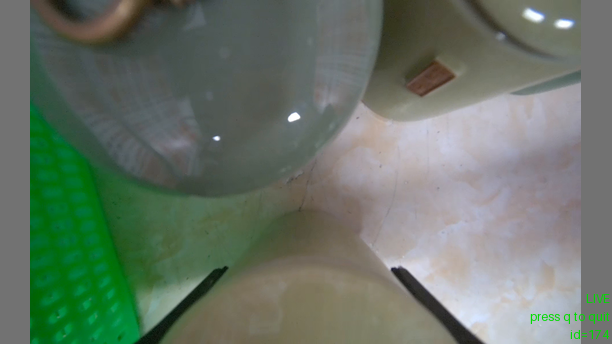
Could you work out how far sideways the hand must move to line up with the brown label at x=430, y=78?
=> Looks like 4.5 centimetres right.
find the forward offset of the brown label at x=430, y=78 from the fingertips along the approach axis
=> 1.5 centimetres more.
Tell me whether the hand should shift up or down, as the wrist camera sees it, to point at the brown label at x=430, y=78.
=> Move up in the image.
